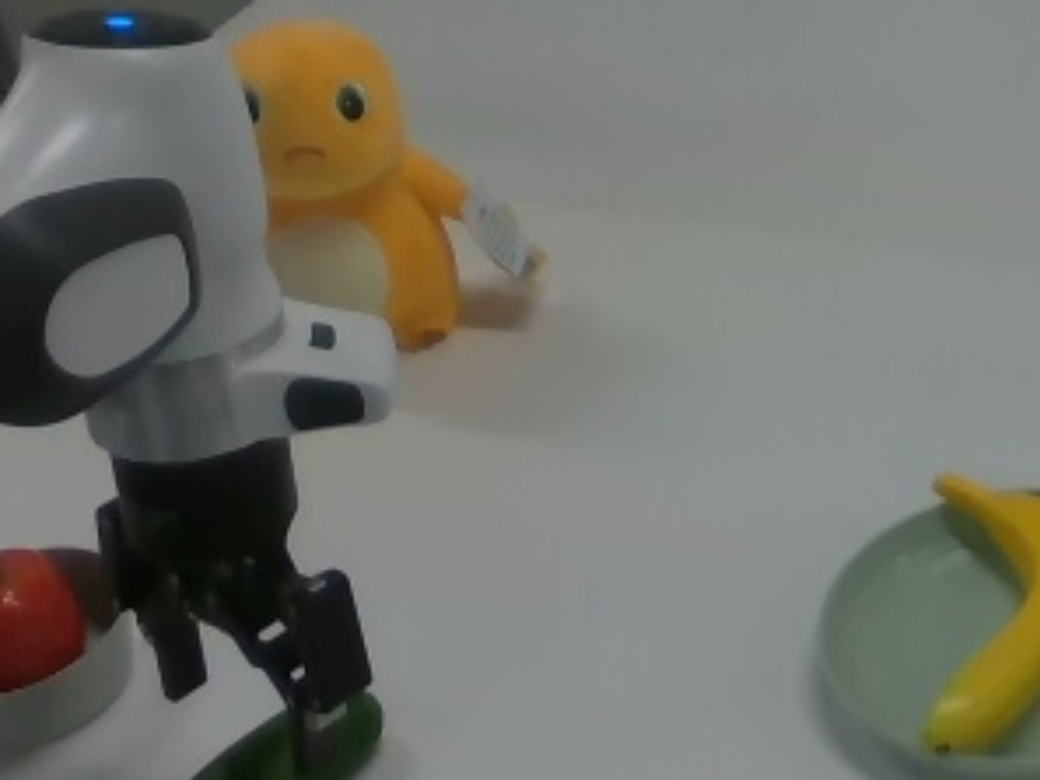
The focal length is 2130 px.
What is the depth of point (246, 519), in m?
0.905
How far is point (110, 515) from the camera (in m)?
0.970
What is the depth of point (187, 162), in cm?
81.9
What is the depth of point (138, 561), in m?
0.990
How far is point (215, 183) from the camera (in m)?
0.832
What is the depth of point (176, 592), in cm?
94.6
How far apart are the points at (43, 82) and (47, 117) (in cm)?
1.7
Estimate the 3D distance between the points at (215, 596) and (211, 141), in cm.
21.6
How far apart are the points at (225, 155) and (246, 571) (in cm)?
19.3
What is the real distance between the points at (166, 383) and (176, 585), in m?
0.129
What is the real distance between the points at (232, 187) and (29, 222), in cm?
10.1
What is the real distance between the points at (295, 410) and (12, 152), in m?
0.166
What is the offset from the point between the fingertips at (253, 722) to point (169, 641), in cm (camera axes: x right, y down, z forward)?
-4.0, -3.7, 0.4
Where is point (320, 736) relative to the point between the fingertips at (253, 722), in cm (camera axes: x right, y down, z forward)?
4.0, -0.2, -4.5
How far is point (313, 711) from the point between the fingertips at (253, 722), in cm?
6.7
